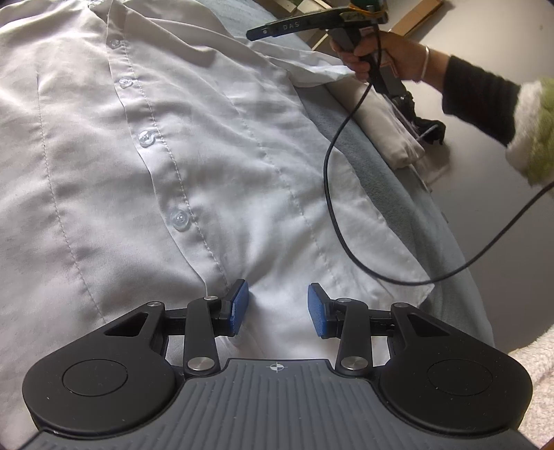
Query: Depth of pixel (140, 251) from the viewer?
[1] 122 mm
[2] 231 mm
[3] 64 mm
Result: [1] 122 mm
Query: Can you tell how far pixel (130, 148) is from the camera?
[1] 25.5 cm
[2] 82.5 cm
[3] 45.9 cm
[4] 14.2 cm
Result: [4] 14.2 cm
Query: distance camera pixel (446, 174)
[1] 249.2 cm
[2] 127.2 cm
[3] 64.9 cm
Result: [2] 127.2 cm
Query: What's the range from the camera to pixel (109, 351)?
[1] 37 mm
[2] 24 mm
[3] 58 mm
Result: [3] 58 mm
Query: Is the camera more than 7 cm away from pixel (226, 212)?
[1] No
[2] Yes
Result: [2] Yes
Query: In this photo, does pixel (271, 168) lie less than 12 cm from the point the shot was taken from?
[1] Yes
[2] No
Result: [2] No
